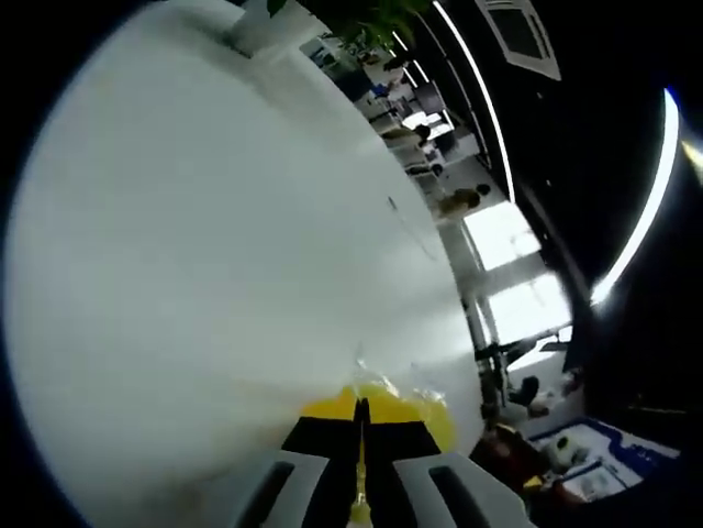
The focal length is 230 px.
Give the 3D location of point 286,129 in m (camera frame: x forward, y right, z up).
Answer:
(0.231, -0.097, 0.197)

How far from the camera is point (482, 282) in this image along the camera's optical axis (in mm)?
4479

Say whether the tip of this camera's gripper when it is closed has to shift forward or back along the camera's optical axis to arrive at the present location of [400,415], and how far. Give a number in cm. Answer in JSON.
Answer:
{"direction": "back", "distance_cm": 4.2}

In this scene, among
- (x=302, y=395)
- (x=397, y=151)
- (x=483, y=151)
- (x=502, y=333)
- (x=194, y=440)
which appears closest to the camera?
(x=194, y=440)

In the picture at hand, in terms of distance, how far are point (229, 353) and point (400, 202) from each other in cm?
59.5

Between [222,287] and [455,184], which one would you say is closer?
[222,287]

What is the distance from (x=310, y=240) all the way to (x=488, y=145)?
6.208m

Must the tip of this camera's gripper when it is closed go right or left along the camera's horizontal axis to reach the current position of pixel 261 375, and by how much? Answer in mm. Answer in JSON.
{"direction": "left", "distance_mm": 57}

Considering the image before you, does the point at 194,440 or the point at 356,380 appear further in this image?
the point at 356,380

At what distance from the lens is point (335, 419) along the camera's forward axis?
8.1 cm

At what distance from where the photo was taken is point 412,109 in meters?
2.553

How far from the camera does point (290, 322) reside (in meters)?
0.155

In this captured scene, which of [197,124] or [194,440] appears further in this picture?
[197,124]

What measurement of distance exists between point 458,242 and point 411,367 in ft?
15.524

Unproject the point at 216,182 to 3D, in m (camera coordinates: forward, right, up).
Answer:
(0.130, -0.104, 0.074)

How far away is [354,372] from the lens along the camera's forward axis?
194 millimetres

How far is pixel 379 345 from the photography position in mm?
246

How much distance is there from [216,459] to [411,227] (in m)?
0.624

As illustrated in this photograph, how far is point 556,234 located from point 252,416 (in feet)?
16.022

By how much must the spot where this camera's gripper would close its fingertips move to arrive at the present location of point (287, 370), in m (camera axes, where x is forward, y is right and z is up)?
(0.013, -0.046, -0.003)

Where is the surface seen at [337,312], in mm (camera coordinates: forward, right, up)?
(206, -23, -23)

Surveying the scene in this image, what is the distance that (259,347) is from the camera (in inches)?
4.98

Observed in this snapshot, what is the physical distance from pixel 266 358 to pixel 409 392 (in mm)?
202

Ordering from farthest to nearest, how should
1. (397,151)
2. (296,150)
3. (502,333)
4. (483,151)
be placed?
(483,151) > (502,333) > (397,151) > (296,150)

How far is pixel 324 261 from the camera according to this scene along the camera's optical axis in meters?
0.215

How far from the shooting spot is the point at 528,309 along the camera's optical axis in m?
3.779

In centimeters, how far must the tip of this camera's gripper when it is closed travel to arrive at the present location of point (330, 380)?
5.2
